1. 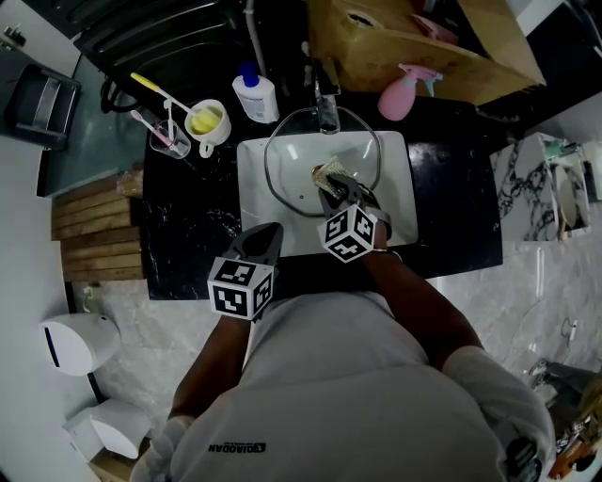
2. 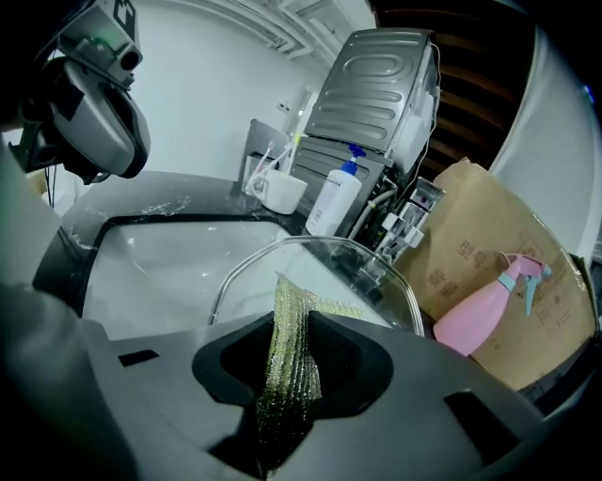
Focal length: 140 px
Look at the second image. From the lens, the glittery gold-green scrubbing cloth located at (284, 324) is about 96 mm away.
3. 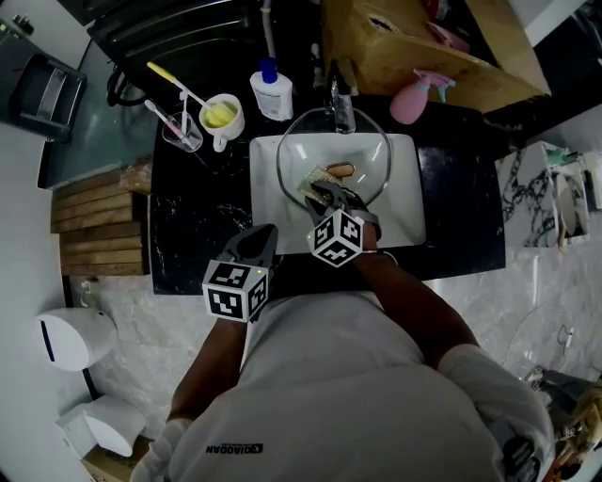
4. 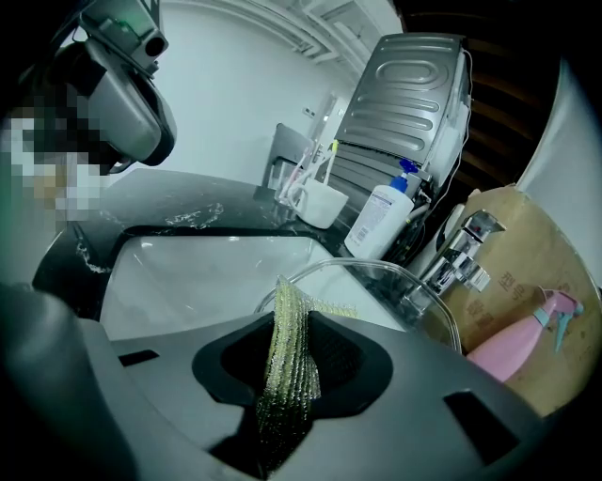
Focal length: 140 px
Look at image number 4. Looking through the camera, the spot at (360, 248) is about 253 mm away.
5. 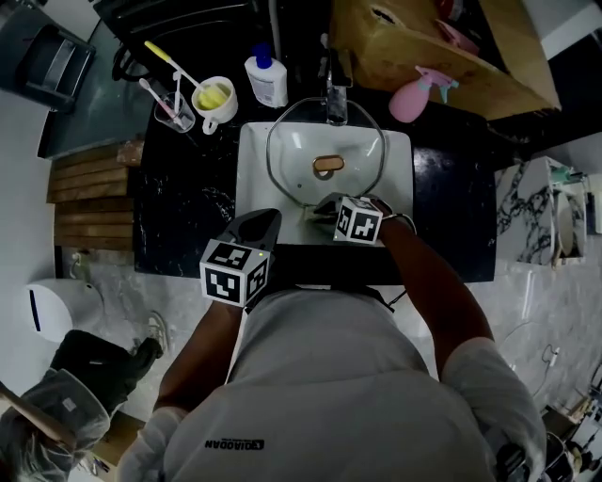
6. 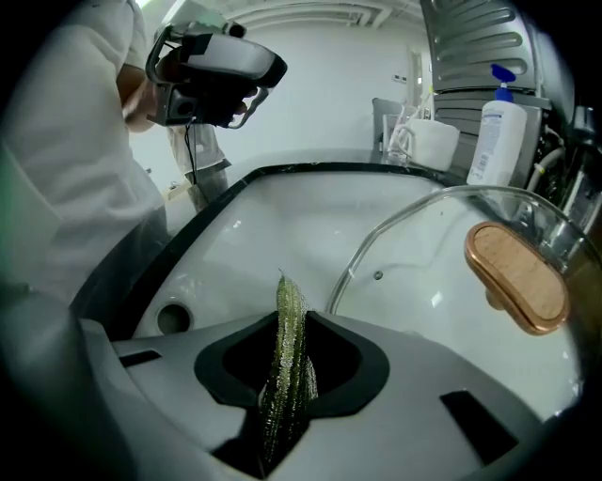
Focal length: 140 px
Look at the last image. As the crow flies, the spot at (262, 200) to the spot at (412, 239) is 242 mm.
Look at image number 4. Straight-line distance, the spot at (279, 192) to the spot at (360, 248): 249 mm.
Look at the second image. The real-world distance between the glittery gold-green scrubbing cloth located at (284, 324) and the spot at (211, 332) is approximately 51 mm.
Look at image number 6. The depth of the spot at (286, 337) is 87 mm.
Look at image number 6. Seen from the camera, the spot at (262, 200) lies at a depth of 205 mm.
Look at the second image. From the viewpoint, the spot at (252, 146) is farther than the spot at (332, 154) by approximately 1003 mm.
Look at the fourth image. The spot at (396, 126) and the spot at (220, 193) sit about 686 mm from each other.
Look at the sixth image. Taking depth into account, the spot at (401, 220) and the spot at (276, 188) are 192 mm apart.
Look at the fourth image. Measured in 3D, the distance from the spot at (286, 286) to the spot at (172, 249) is 152 mm.
